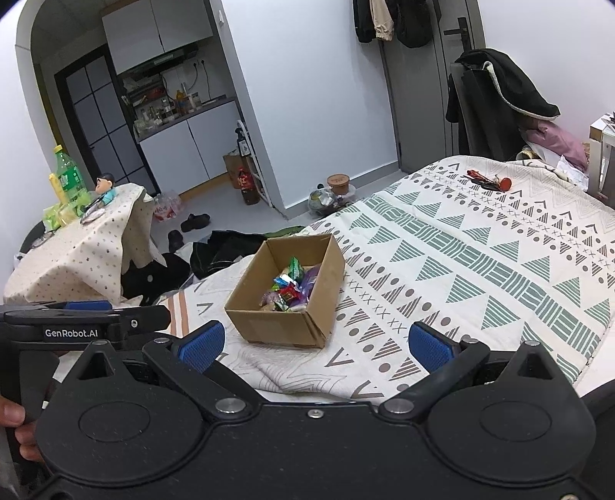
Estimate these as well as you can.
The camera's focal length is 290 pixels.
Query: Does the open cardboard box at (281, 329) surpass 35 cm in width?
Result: no
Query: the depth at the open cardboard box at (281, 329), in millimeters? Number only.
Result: 436
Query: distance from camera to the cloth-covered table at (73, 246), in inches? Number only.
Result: 18.4
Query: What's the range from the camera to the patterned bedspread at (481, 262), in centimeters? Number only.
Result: 49.7
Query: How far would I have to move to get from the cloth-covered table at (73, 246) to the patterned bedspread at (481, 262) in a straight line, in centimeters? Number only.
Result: 86.0
